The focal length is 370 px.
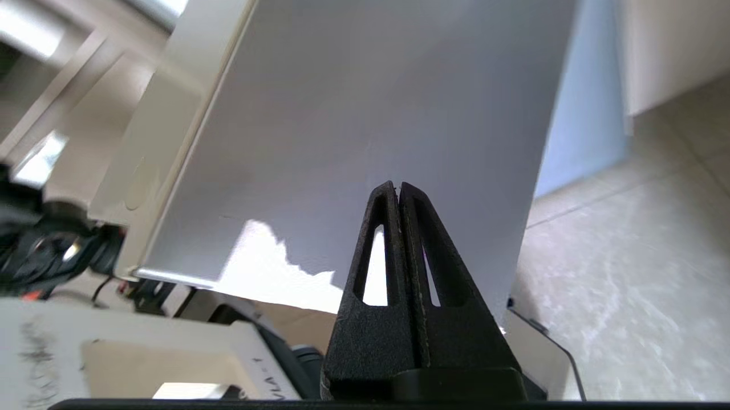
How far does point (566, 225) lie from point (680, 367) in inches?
16.74

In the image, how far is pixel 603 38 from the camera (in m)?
0.66

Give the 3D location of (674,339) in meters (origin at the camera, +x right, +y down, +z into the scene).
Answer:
(0.737, 0.312, 0.860)

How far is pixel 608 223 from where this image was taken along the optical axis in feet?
3.37

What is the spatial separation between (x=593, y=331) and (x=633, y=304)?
122mm

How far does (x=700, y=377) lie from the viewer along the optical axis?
0.81 m

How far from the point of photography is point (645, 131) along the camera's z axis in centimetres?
104.1

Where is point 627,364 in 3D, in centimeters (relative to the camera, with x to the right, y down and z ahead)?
(64.8, 38.8, 89.4)

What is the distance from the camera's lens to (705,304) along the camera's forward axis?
33.52 inches

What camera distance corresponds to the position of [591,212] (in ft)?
3.48

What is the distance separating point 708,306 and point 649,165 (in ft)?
1.27

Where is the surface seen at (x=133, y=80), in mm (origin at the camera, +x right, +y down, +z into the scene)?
(-416, -229, 646)

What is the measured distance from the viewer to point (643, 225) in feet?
3.20

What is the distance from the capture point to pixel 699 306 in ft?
2.81

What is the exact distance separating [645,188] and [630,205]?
0.198 feet

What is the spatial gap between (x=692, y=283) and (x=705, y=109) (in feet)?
1.57

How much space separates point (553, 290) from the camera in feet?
3.46

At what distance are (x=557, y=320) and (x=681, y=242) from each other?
1.199 feet
